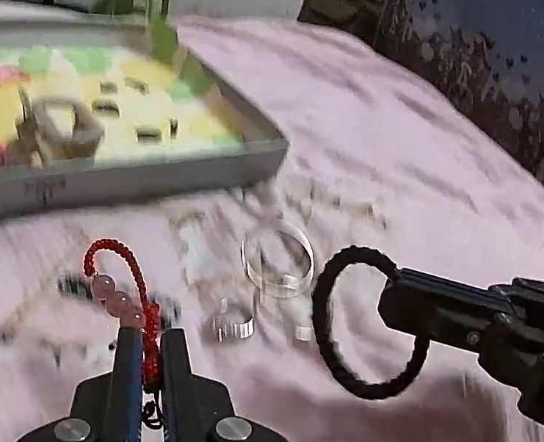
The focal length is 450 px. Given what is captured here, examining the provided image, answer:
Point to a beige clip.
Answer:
[61,131]

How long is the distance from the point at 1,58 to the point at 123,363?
36.2cm

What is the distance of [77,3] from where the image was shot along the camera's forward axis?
74.73 inches

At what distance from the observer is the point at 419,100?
2.059ft

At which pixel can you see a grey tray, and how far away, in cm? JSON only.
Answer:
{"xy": [24, 197], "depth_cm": 20.7}

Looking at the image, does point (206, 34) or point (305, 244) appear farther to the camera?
point (206, 34)

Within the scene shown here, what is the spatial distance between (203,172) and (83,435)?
22.0 centimetres

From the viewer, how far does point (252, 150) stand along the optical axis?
0.302 meters

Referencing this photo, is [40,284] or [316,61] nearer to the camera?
[40,284]

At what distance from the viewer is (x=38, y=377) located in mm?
136

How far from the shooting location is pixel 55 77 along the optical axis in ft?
1.122

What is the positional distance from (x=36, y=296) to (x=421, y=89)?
2.206 ft

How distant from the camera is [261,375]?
0.198 metres

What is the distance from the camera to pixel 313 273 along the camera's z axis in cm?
26.8

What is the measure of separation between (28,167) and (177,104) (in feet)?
0.646

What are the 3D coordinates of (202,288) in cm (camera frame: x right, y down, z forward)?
(-3.5, 3.5, 23.1)

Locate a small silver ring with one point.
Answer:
(233, 323)

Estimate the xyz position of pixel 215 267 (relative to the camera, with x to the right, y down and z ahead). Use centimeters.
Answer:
(-3.1, 2.5, 24.5)

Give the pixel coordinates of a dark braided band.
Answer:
[324,317]

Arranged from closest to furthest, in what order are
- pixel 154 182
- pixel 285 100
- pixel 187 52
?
pixel 154 182, pixel 187 52, pixel 285 100

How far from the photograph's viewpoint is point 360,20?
59.35 inches
